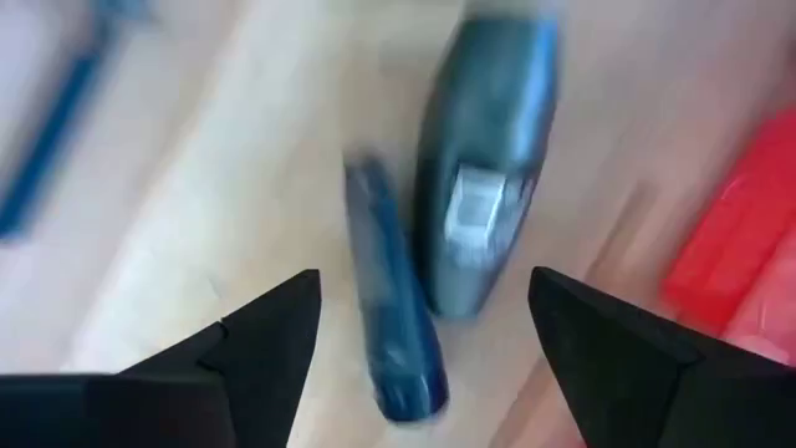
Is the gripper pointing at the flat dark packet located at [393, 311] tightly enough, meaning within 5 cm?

Yes

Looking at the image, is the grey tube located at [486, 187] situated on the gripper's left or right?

Right

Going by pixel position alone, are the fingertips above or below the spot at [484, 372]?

Above

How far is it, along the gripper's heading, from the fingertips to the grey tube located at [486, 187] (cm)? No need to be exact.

Approximately 3 cm

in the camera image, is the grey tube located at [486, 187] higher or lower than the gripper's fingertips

Higher

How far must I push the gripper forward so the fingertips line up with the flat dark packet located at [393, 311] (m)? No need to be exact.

Approximately 0.02 m

